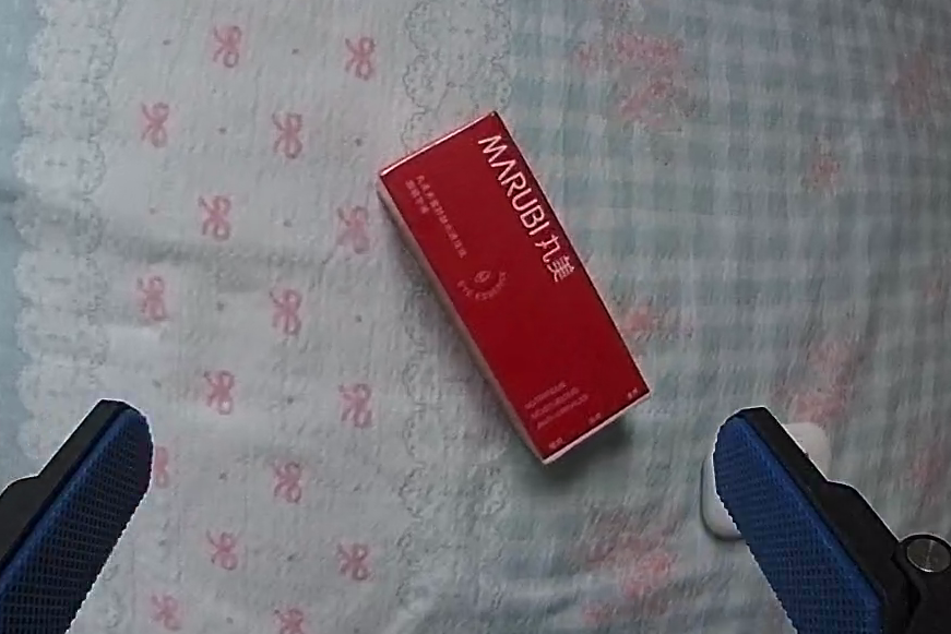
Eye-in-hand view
Tell me if the red carton is wider than 1 inch.
=> Yes
Compute the real length of the red carton. I need it in inches. Roughly is fine. Digits only.
=> 4
Find the distance between the red carton and the camera. I need it in inches. Roughly is fine. Digits only.
=> 8
